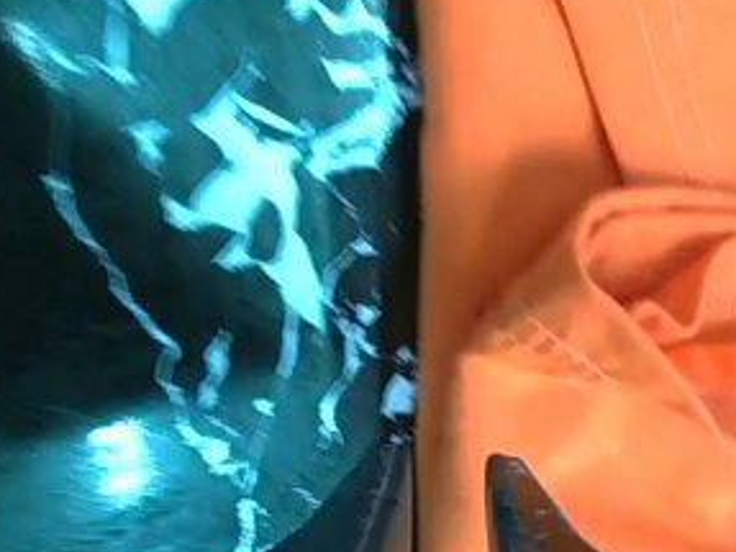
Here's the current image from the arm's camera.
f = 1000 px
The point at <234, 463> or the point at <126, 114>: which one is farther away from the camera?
point at <234, 463>
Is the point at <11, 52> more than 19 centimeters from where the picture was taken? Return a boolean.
false
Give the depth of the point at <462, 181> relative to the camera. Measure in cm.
15.6
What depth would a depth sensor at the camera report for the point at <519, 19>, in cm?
15.1
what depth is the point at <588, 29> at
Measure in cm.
15.5
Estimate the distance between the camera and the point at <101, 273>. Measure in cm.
14.3
